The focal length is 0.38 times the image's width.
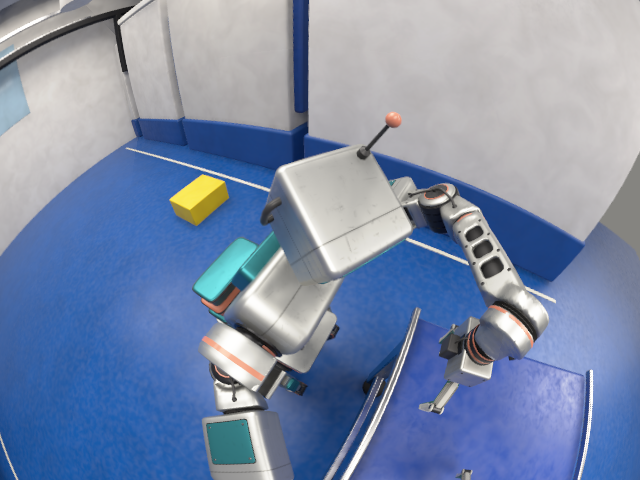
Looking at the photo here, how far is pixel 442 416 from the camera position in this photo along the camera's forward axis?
1.622ft

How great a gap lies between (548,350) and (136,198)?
15.622ft

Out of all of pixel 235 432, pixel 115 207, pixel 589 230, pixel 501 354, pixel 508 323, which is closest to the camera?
pixel 508 323

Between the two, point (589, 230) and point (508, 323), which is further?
point (589, 230)

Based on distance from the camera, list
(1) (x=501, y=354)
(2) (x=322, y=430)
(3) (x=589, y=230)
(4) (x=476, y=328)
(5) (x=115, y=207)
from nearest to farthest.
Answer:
(1) (x=501, y=354) → (4) (x=476, y=328) → (2) (x=322, y=430) → (3) (x=589, y=230) → (5) (x=115, y=207)

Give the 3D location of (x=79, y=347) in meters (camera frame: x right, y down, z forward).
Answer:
(-2.041, 0.912, 1.199)

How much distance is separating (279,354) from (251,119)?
2.686m

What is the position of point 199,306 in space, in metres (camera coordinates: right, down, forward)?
(-0.894, 0.493, 1.616)

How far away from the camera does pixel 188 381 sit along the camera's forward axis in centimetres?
123.1

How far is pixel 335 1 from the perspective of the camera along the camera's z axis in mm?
1182

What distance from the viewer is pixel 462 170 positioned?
1.672m

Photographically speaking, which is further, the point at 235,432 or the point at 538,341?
the point at 538,341

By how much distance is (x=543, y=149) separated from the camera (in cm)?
117.2

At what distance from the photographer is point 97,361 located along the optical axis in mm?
1171

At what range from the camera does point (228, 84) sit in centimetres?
227.7

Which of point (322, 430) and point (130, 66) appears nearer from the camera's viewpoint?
point (322, 430)

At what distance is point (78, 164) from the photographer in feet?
10.087

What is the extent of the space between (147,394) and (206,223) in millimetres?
1626

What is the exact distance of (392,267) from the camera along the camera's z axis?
190.5 centimetres

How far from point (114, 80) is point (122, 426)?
5.831 meters

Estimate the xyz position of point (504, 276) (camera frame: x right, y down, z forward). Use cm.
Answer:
(24.6, 4.9, 25.8)

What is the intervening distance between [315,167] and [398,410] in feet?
2.064

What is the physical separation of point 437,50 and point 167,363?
110.57 inches
